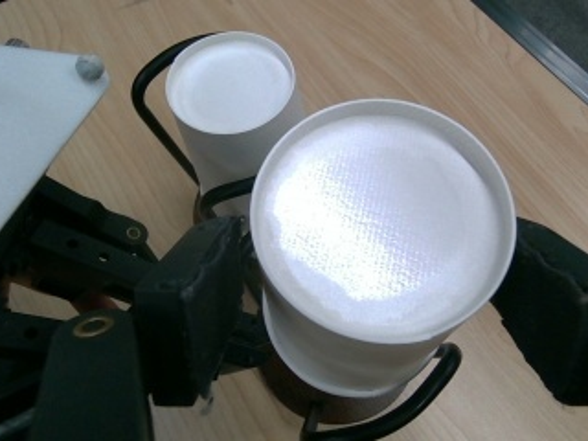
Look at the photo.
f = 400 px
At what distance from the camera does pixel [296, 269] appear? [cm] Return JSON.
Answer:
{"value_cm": 8.2}
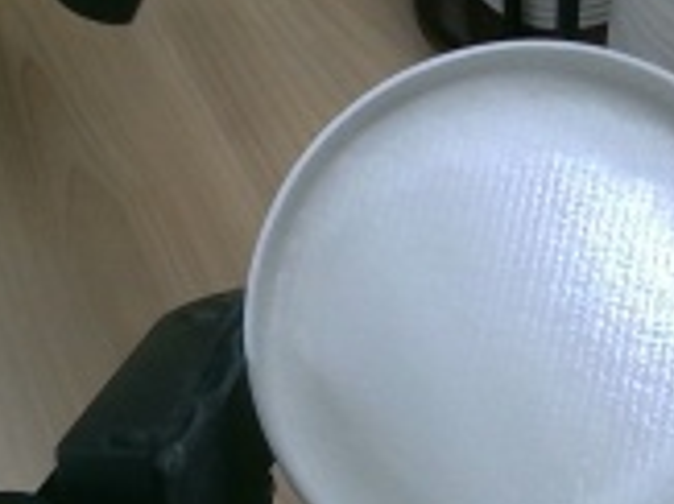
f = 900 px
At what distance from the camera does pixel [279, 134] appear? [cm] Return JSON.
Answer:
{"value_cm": 32.9}
